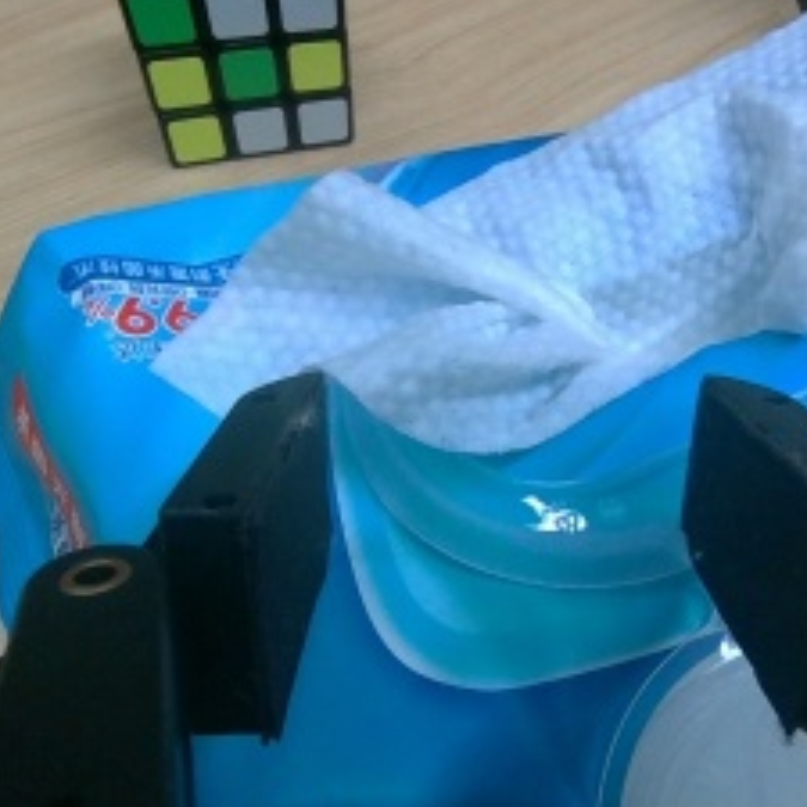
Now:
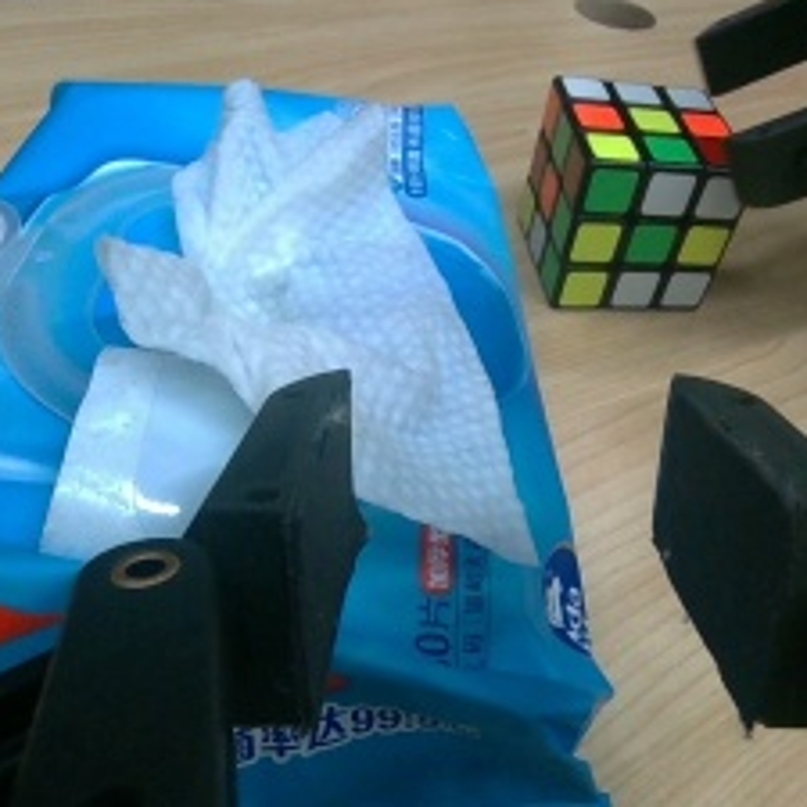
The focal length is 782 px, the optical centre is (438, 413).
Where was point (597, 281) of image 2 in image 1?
[209, 128]
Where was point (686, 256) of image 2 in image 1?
[303, 82]
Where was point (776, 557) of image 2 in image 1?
on the gripper
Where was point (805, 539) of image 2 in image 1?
on the gripper
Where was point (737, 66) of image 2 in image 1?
out of view
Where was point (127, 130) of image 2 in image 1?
out of view
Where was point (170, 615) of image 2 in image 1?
on the gripper
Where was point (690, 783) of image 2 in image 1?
hidden
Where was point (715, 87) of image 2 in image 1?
out of view
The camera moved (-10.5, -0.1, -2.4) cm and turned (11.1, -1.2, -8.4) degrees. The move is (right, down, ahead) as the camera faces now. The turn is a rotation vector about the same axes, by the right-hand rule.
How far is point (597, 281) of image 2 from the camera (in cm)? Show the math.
In image 1: (209, 128)
Lens distortion: small
With the camera's turn undone = (209, 128) rotated by (-11.1, 1.2, 8.4) degrees = (269, 264)
Shift in x = 269 − 597 = -328 px
Pixels from centre = 269 − 438 = -169 px
Depth = (focal length × move right − pixels from centre × move ahead) ÷ shift = (782 × (-10.5) − (-169) × (-2.4)) ÷ (-328) = (-8211 − 405.6) ÷ (-328) = -8616.6 ÷ (-328) = 26.3 cm
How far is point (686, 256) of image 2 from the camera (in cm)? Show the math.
In image 1: (303, 82)
Lens distortion: small
With the camera's turn undone = (303, 82) rotated by (-11.1, 1.2, 8.4) degrees = (363, 236)
Shift in x = 363 − 686 = -323 px
Pixels from centre = 363 − 438 = -75 px
Depth = (focal length × move right − pixels from centre × move ahead) ÷ shift = (782 × (-10.5) − (-75) × (-2.4)) ÷ (-323) = (-8211 − 180) ÷ (-323) = -8391 ÷ (-323) = 26.0 cm
